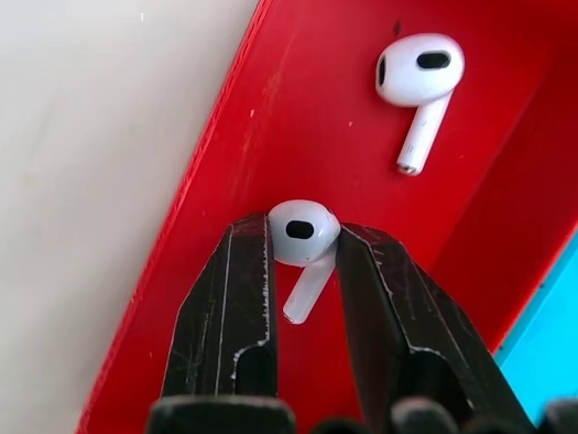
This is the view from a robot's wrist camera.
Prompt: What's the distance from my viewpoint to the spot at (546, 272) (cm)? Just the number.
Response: 9.2

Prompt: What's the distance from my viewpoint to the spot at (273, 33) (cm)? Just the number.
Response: 9.3

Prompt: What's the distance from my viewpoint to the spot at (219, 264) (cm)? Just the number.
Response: 7.4

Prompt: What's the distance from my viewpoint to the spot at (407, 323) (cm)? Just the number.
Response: 6.6

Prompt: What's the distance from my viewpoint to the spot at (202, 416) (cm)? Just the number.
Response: 4.7

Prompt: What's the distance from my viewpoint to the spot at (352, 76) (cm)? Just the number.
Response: 10.0

